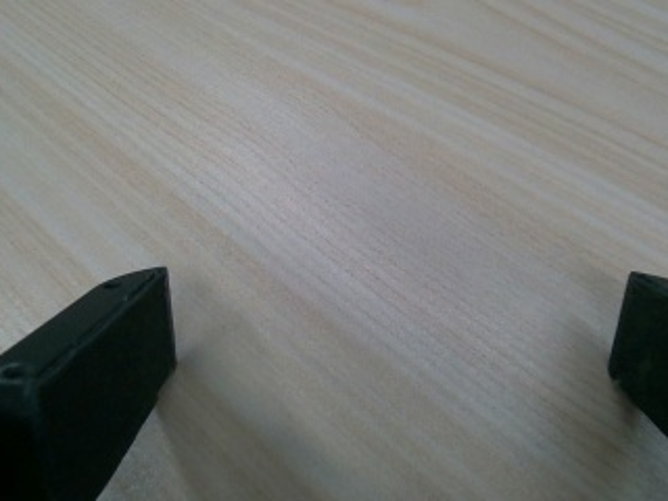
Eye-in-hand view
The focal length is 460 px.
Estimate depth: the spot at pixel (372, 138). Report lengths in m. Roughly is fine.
It's roughly 0.12 metres from the lens.
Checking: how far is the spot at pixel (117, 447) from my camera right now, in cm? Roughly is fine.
Around 7 centimetres.
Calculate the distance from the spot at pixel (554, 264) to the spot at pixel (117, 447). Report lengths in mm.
Just about 96 millimetres.
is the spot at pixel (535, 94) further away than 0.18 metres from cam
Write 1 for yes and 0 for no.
0
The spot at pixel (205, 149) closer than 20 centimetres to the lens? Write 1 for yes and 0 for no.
1
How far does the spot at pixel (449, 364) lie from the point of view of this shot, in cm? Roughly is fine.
Depth: 10 centimetres.
